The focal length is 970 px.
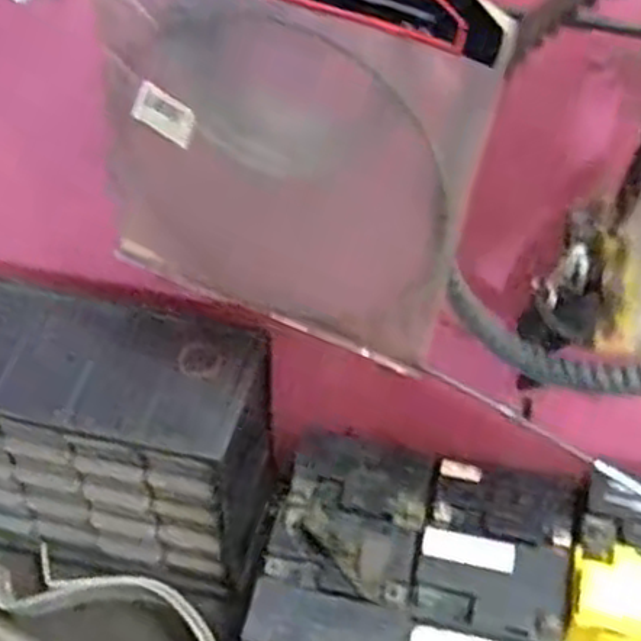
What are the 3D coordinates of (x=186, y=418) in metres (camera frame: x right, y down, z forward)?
(-0.094, 0.069, 0.679)

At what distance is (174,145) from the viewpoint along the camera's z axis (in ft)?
1.795

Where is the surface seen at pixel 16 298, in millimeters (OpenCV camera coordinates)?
(-227, -17, 718)

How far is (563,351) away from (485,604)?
222 mm

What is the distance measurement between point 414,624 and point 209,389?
223 millimetres

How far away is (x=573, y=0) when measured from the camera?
428 mm

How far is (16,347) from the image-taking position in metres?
0.706

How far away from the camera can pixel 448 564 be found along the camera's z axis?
0.716 m

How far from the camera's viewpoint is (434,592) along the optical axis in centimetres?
70.8

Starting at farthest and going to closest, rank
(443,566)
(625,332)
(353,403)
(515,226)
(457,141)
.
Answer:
(353,403) > (443,566) > (515,226) > (625,332) > (457,141)

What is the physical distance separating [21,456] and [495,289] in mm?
363

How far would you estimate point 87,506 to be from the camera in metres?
0.746

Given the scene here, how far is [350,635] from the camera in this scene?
0.679 m

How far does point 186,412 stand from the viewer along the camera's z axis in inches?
26.84

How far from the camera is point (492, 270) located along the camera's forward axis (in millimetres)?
662

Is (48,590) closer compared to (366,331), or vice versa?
(366,331)

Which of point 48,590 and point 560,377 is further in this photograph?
point 48,590

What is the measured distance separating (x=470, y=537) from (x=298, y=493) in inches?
5.35

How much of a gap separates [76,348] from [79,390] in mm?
33

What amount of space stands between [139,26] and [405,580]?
1.415 ft

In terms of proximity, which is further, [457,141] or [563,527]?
[563,527]

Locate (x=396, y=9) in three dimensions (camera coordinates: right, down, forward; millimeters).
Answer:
(35, -143, 442)

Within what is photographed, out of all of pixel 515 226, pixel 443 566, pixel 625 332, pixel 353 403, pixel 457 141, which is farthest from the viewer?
pixel 353 403
